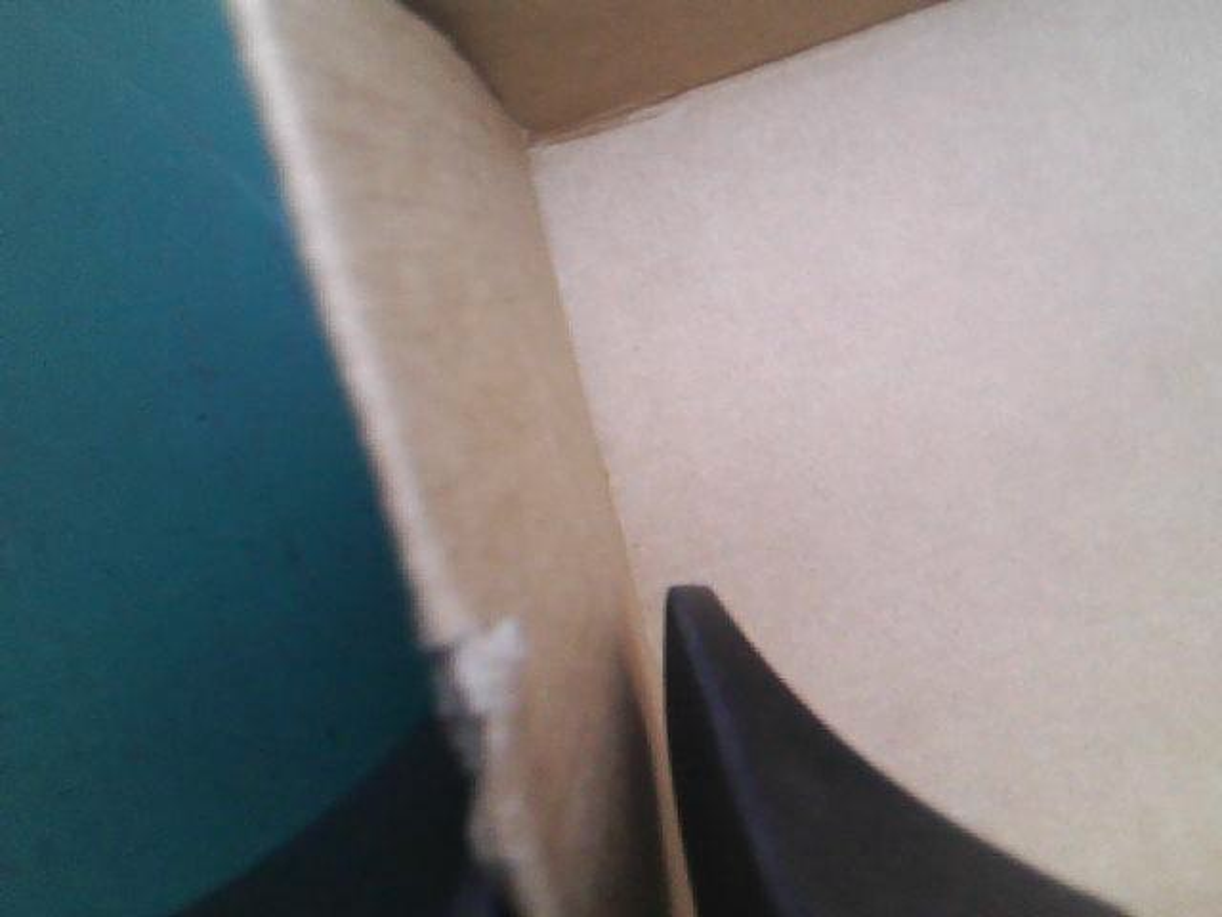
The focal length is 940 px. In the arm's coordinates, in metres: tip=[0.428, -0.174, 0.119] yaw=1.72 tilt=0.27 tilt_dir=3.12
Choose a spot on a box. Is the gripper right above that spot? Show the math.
Box: at (707, 291)
Spot straight below the gripper: (600, 566)
Offset right in the picture ≈ 0.020 m
Offset up in the picture ≈ 0.047 m
Picture right, in the arm's axes = (cos(yaw), sin(yaw)) = (cos(1.72), sin(1.72)) = (-0.149, 0.989)
Picture up, in the arm's axes = (-sin(yaw), cos(yaw)) = (-0.989, -0.149)
Move = offset right × picture right + offset up × picture up = 0.020 × (-0.149, 0.989) + 0.047 × (-0.989, -0.149) = (-0.049, 0.013) m
New position = tip + move = (0.428, -0.174) + (-0.049, 0.013) = (0.379, -0.161) m
Distance to move = √((-0.049)² + 0.013²) = 0.051 m
Lined up (within 0.02 m)? 0.051 ≥ 0.02, so no
